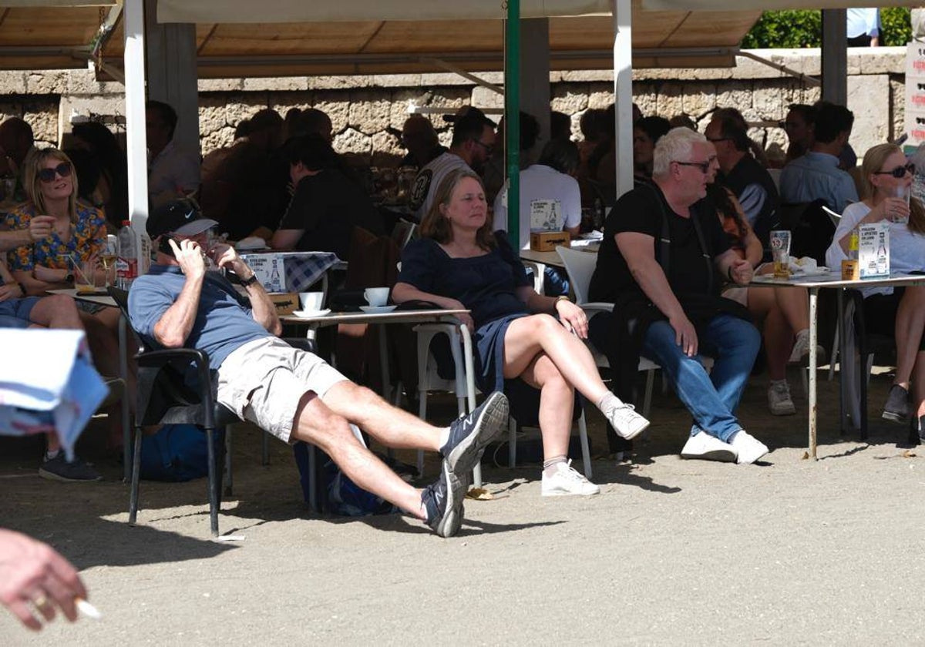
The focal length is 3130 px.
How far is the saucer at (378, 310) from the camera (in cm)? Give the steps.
Edges: (359, 309), (396, 308)
Real size ≈ 12.9 cm
Apparent size = √((396 - 359)² + (309 - 308)²) = 37 px
Depth = focal length · real size / apparent size = 3130 · 12.9 / 37 = 1091.3 cm
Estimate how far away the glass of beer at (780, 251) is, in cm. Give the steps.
Edges: (780, 230), (780, 278)
Real size ≈ 19.5 cm
Apparent size = 278 - 230 = 48 px
Depth = focal length · real size / apparent size = 3130 · 19.5 / 48 = 1271.6 cm
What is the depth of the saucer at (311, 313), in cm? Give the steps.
Edges: (293, 314), (331, 312)
Real size ≈ 13.6 cm
Apparent size = √((331 - 293)² + (314 - 312)²) = 38 px
Depth = focal length · real size / apparent size = 3130 · 13.6 / 38 = 1120.2 cm
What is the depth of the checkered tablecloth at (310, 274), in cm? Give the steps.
Edges: (283, 264), (345, 264)
Real size ≈ 24.7 cm
Apparent size = 345 - 283 = 62 px
Depth = focal length · real size / apparent size = 3130 · 24.7 / 62 = 1247.0 cm
